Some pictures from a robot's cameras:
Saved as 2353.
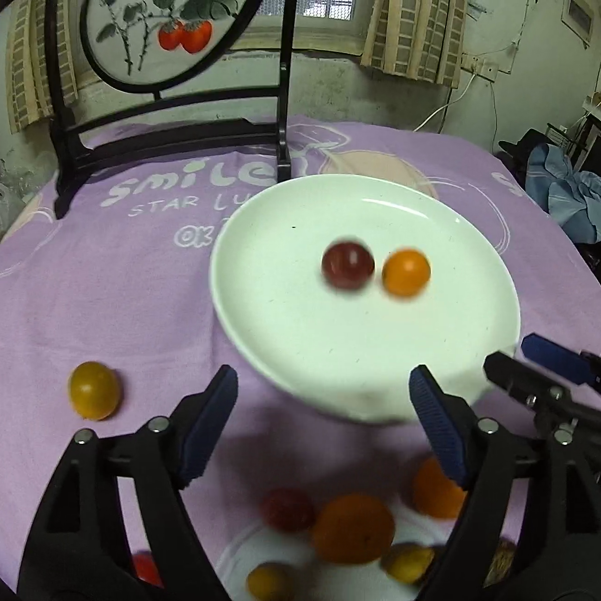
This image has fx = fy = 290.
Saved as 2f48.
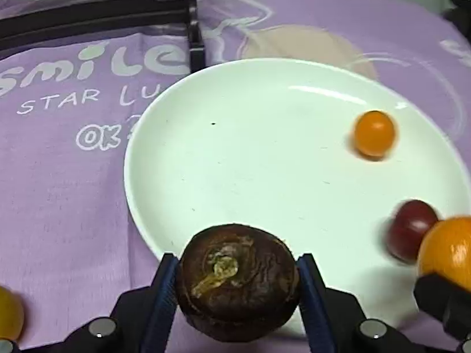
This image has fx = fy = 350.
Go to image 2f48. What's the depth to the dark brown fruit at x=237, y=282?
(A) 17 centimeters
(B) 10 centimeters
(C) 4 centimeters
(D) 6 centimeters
B
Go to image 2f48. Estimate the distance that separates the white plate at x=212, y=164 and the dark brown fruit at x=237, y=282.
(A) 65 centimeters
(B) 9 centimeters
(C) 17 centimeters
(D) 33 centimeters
C
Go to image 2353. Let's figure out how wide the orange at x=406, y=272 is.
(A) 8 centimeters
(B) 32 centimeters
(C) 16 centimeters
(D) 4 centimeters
D
